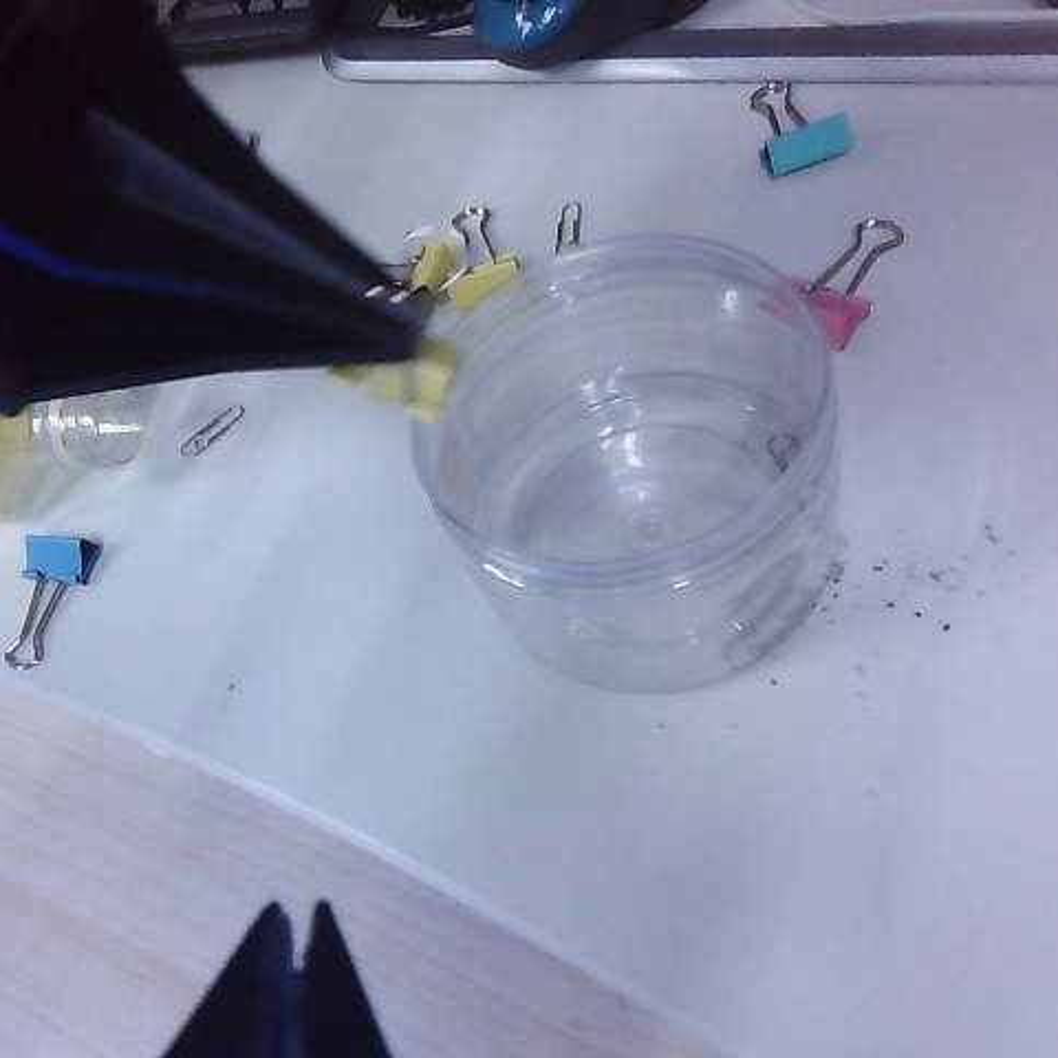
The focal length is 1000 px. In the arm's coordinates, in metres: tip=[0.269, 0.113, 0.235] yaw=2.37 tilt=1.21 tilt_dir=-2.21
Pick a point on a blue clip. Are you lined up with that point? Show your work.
Blue clip: at (814, 142)
Where the gripper would land if lowered vertically: below the picture
Offset right in the picture: about 0.099 m
Offset up in the picture: about 0.269 m
Picture right, in the arm's axes = (cos(yaw), sin(yaw)) = (cos(2.37), sin(2.37)) = (-0.717, 0.697)
Picture up, in the arm's axes = (-sin(yaw), cos(yaw)) = (-0.697, -0.717)
Move = offset right * picture right + offset up * picture up = 0.099 * (-0.717, 0.697) + 0.269 * (-0.697, -0.717) = (-0.258, -0.124) m
Goal = tip + move = (0.269, 0.113) + (-0.258, -0.124) = (0.011, -0.011) m
Length of the move = sqrt((-0.258)^2 + (-0.124)^2) = 0.286 m
Lined up (within 0.02 m)? 0.286 >= 0.02, so no
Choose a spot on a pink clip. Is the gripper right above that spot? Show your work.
Pink clip: at (838, 309)
Where the gripper would land if lowered vertically: below the picture
Offset right in the picture: about 0.093 m
Offset up in the picture: about 0.203 m
Picture right, in the arm's axes = (cos(yaw), sin(yaw)) = (cos(2.37), sin(2.37)) = (-0.717, 0.697)
Picture up, in the arm's axes = (-sin(yaw), cos(yaw)) = (-0.697, -0.717)
Move = offset right * picture right + offset up * picture up = 0.093 * (-0.717, 0.697) + 0.203 * (-0.697, -0.717) = (-0.208, -0.081) m
Goal = tip + move = (0.269, 0.113) + (-0.208, -0.081) = (0.061, 0.032) m
Length of the move = sqrt((-0.208)^2 + (-0.081)^2) = 0.223 m
Lined up (within 0.02 m)? 0.223 >= 0.02, so no
